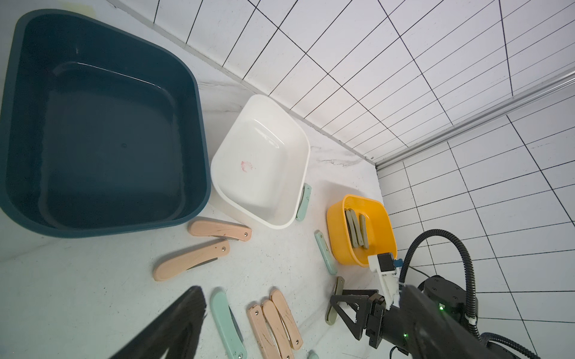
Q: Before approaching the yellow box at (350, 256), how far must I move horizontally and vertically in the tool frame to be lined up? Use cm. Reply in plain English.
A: Move the gripper 11.6 centimeters right and 25.0 centimeters down.
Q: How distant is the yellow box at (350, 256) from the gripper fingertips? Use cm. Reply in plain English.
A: Approximately 38.0 centimeters.
